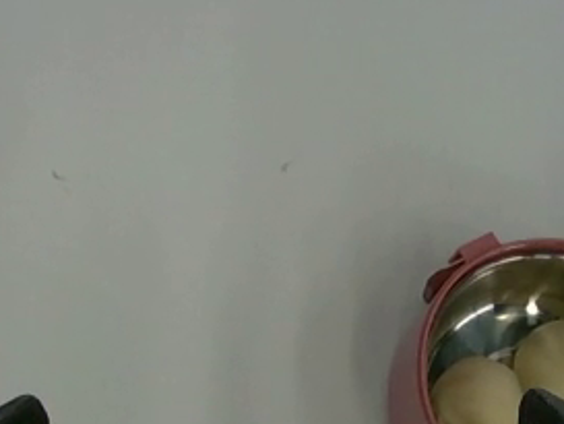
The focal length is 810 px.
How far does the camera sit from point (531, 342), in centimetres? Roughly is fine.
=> About 41 cm.
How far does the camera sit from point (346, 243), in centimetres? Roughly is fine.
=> About 46 cm.
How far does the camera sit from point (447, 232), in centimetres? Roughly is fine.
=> About 47 cm.
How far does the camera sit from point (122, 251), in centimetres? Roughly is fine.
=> About 45 cm.
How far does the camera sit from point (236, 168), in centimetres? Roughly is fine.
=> About 48 cm.
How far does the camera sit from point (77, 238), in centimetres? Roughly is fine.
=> About 45 cm.
